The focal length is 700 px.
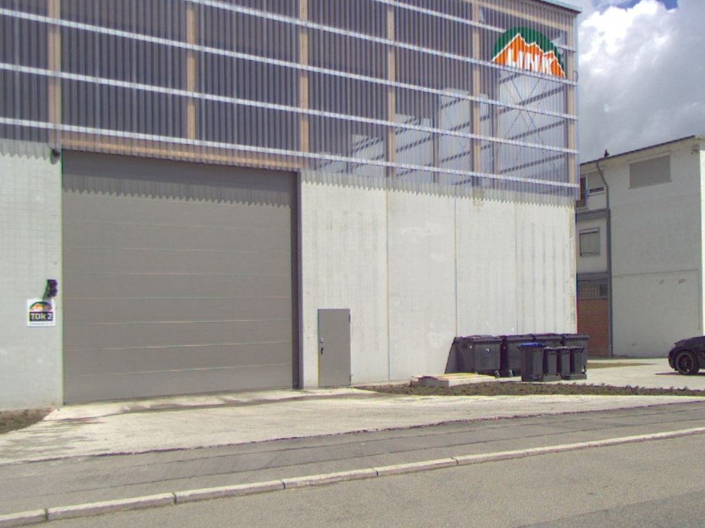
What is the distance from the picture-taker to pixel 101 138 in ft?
57.9

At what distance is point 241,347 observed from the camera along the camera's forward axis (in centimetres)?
1941

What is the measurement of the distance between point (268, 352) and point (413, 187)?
6.78 m

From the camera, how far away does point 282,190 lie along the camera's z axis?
20.3 metres

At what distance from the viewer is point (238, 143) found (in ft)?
63.2

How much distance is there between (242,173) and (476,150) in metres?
8.21

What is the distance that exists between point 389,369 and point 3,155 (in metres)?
11.7

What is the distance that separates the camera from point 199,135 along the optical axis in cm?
1879

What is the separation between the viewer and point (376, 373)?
21.2m

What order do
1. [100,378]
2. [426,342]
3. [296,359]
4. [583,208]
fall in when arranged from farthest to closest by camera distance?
1. [583,208]
2. [426,342]
3. [296,359]
4. [100,378]

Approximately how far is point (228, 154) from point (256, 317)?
14.2ft

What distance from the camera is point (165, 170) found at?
18687 mm

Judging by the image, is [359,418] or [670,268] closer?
[359,418]

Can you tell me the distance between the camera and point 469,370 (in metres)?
20.5

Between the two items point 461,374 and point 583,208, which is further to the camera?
point 583,208

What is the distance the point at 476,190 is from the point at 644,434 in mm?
15329

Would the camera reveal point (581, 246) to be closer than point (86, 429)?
No

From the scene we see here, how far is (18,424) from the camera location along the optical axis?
12649mm

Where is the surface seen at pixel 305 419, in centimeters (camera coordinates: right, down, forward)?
(-69, 220, 1020)

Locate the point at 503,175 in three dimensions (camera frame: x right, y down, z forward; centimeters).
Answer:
(514, -287, 2389)

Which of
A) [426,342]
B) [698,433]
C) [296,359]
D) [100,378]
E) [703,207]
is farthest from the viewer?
[703,207]

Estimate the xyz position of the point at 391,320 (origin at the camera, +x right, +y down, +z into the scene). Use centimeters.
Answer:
(117, 167, 2150)

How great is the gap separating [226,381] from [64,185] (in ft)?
20.6
